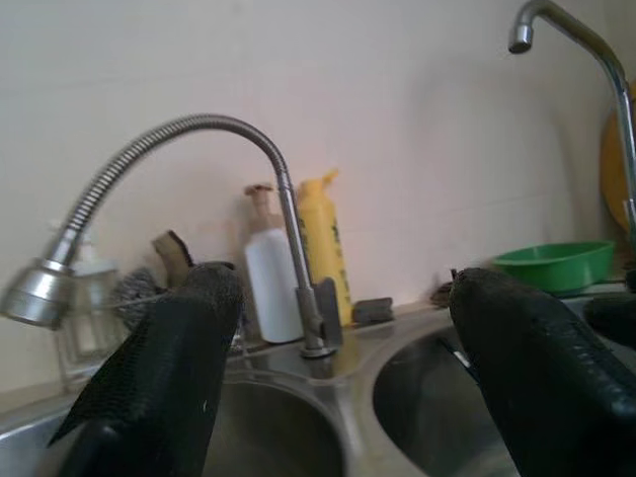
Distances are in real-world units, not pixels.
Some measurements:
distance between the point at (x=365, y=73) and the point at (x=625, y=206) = 378 millimeters
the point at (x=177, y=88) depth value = 531 millimeters
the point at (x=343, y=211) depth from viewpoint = 554 millimeters
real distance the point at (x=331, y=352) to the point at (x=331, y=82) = 353 millimeters
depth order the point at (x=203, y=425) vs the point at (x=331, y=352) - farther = the point at (x=331, y=352)
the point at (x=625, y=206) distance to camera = 522 millimeters
